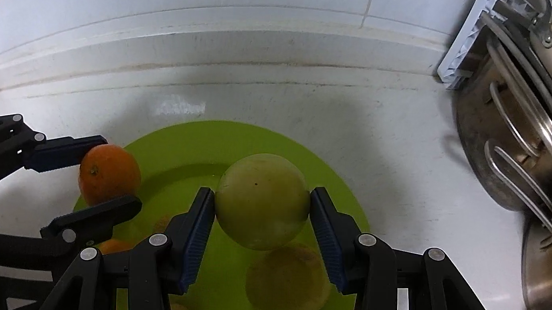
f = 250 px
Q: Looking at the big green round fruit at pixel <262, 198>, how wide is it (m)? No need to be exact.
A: 0.04 meters
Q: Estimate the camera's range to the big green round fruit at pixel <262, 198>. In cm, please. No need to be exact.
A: 10 centimeters
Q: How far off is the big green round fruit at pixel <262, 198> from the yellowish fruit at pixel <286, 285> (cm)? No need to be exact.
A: 5 centimeters
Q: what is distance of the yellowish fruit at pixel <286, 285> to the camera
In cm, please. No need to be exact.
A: 10 centimeters
